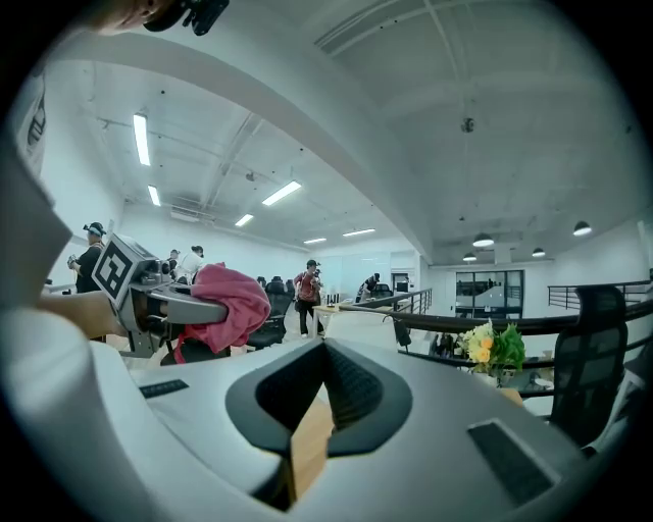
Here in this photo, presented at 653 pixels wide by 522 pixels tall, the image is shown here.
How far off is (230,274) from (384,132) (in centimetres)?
281.5

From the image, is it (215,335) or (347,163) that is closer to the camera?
(215,335)

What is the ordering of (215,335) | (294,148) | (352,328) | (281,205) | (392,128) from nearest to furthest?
1. (215,335)
2. (352,328)
3. (392,128)
4. (294,148)
5. (281,205)

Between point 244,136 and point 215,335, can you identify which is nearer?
point 215,335

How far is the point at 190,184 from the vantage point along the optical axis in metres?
2.984

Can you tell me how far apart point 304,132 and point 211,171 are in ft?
10.700

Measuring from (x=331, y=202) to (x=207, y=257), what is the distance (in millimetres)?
4468

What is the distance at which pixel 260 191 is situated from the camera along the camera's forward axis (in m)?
3.781

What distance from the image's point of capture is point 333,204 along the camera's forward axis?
4.573 m

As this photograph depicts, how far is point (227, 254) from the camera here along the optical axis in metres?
4.919

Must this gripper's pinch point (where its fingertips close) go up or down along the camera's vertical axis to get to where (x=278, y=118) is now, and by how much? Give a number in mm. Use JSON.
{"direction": "up", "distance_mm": 931}

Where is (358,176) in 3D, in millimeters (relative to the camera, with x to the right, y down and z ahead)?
(305, -771, 1320)

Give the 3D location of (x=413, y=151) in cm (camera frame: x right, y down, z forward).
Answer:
(155.7, -192.0, 218.4)

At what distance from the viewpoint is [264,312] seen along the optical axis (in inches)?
8.19

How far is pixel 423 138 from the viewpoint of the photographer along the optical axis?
185.8cm

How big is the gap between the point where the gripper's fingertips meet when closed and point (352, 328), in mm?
217

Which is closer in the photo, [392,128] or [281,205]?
[392,128]

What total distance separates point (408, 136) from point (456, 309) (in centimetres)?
677.2

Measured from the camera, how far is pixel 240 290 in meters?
0.190

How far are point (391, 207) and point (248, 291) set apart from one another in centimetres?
201.5

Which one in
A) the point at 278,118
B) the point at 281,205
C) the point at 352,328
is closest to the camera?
the point at 352,328

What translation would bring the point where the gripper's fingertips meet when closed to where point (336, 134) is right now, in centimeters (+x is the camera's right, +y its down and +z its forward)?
(8.1, -96.7, 83.2)

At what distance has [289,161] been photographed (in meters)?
2.767

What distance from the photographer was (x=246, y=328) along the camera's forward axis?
0.191 meters

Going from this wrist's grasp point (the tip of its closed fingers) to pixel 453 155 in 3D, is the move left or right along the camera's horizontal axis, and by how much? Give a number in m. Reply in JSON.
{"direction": "right", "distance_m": 2.318}

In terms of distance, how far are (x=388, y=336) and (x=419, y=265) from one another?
16.776 ft

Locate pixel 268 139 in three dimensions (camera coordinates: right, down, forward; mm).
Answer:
(-982, -2073, 2164)
